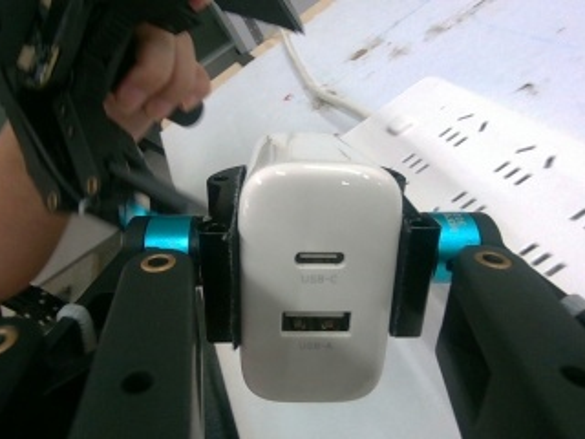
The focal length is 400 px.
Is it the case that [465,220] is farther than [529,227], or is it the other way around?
[529,227]

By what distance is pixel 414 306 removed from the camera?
3.67 inches

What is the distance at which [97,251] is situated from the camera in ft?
5.480

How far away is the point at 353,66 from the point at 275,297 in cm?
33.1

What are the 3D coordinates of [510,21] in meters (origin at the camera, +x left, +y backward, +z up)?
(-0.166, -0.311, 0.152)

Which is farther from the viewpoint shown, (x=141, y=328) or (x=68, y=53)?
(x=68, y=53)

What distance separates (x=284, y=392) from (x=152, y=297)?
4.7 cm

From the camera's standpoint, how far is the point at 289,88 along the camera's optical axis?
0.403 metres

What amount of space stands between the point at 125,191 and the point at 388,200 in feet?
0.359

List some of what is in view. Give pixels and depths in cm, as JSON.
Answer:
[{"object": "strip", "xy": [523, 172], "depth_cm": 19.2}, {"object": "white USB charger", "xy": [320, 275], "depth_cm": 8.9}]

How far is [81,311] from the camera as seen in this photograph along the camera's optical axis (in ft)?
0.232

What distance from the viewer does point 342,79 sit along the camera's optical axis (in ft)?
1.211

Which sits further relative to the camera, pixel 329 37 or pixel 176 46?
pixel 329 37

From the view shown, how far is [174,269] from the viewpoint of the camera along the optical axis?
0.240 feet

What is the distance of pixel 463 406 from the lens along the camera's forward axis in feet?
0.242

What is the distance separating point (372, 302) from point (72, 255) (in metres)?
1.953

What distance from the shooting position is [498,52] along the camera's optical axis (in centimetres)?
29.6

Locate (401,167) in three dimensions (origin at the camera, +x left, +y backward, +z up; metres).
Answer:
(-0.061, -0.230, 0.030)
